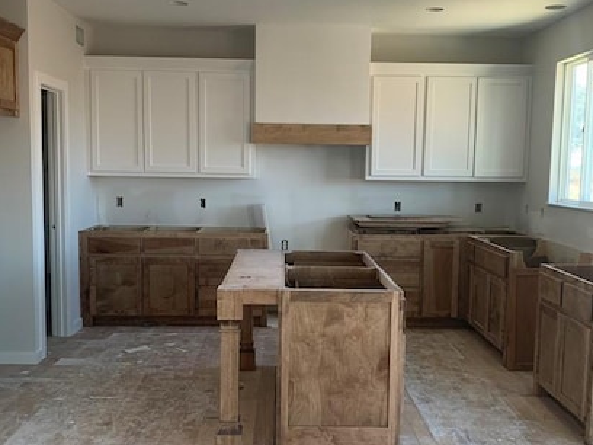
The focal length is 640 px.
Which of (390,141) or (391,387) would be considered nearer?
(391,387)

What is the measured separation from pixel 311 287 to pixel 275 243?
8.47 ft

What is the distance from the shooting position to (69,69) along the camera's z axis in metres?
5.54

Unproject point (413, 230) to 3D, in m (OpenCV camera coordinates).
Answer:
(1.10, 0.08, 6.06)

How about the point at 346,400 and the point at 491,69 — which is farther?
the point at 491,69

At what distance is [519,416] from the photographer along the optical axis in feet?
12.7

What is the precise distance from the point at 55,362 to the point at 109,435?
4.84 ft

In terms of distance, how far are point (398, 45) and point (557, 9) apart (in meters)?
1.63

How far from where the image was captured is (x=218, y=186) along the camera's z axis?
252 inches

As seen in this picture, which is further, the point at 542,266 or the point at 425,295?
the point at 425,295

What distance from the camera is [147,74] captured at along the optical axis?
6.00m

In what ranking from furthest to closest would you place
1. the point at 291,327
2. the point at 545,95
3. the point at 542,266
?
the point at 545,95 > the point at 542,266 > the point at 291,327

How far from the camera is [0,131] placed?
467cm

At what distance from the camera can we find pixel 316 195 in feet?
21.2

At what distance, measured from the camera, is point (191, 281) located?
5805 millimetres

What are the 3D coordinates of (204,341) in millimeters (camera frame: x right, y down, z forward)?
(-782, 1005, 5441)

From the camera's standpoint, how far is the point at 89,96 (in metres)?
5.98

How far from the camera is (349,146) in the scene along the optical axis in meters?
6.27

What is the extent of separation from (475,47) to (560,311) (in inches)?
133

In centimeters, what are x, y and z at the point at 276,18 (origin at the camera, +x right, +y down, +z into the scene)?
(-17, -175, 557)

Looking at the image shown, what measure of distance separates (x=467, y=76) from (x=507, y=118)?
552 mm

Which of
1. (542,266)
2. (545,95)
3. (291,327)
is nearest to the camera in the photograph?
(291,327)

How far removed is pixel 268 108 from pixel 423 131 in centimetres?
148
